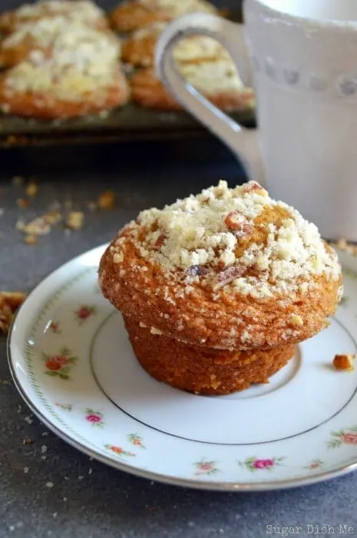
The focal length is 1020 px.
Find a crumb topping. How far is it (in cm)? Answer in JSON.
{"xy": [234, 244], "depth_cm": 33.2}
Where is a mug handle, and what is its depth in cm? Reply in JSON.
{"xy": [198, 101], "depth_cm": 44.8}
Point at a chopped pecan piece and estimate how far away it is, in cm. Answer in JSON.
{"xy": [227, 277], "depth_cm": 32.8}
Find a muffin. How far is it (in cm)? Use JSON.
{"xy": [221, 287], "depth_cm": 32.6}
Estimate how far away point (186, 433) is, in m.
0.323
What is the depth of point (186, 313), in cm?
32.1
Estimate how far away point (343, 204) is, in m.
0.426
